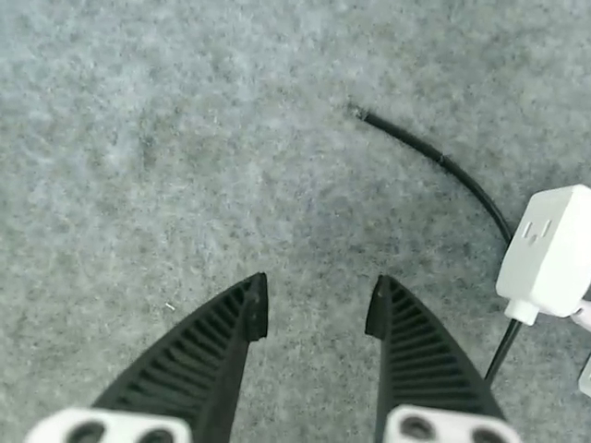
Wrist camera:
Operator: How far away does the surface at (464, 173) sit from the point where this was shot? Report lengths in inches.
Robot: That's 7.3 inches.
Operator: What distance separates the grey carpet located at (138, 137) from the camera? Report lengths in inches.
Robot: 6.9 inches.
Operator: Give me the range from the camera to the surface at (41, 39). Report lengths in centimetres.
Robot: It's about 17.4 centimetres away.
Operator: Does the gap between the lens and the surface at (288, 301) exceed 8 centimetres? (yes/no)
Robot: Yes
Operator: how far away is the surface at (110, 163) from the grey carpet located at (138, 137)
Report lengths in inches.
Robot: Around 0.6 inches.
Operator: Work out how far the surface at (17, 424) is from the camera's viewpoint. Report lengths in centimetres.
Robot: Looks like 16.6 centimetres.
